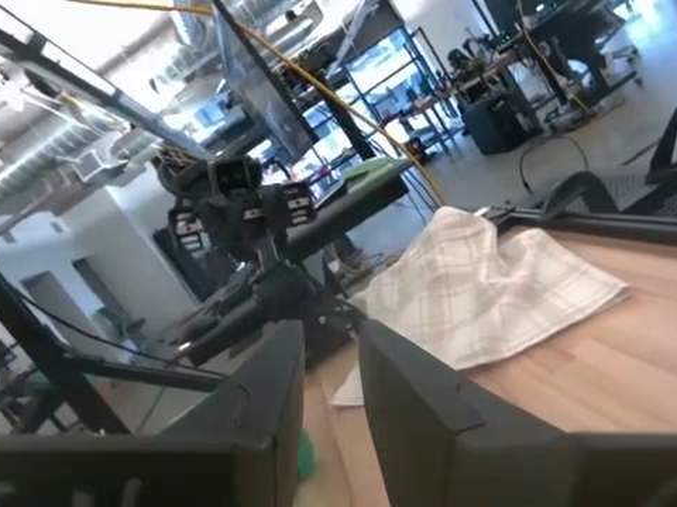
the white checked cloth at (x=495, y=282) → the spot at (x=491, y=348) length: 91 millimetres
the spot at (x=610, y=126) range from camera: 3745 millimetres
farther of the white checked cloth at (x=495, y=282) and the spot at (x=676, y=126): the spot at (x=676, y=126)
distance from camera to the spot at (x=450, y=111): 5310 millimetres
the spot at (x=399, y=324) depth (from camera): 614 millimetres
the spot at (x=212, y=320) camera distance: 1131 millimetres
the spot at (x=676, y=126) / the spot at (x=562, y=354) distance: 765 millimetres
